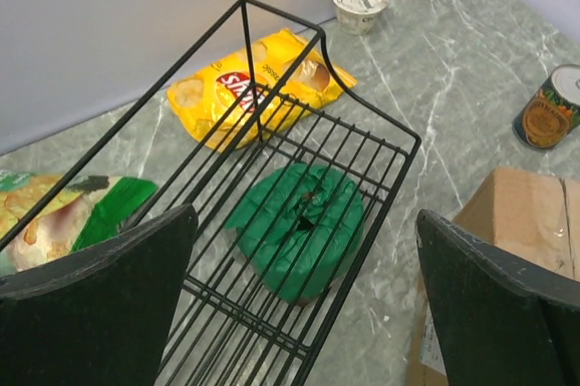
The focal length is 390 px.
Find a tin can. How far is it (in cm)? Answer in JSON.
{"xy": [572, 92], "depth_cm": 50.5}
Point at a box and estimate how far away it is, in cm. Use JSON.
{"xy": [565, 225], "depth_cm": 28.8}
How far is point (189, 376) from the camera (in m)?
0.409
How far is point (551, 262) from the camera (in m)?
0.273
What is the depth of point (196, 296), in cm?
43.9
